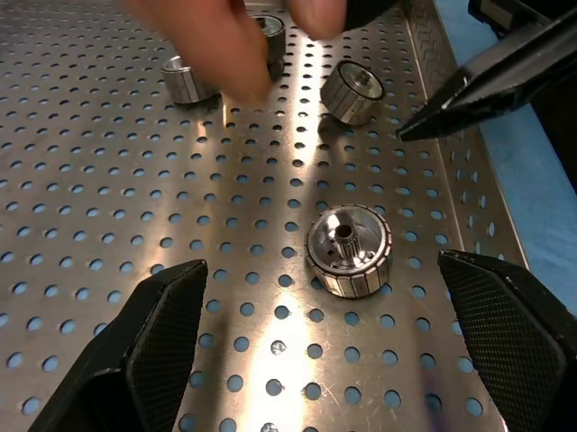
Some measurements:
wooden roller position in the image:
Wooden roller not found.
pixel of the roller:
(349, 249)
